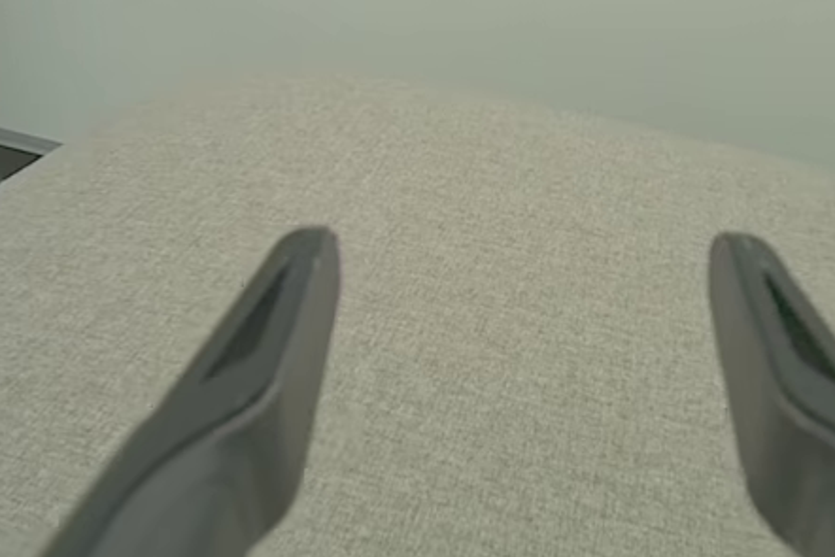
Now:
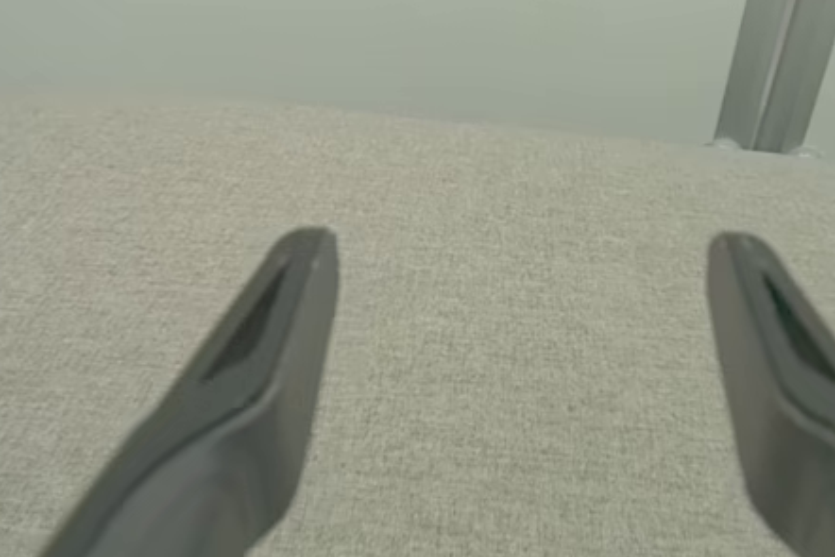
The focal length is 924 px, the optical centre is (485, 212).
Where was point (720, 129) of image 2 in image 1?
out of view
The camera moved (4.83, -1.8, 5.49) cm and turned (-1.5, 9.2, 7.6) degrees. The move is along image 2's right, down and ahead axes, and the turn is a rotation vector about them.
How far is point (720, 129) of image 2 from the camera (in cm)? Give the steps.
Match in image 1: out of view, so can't triangulate
Depth ≈ 77.5 cm
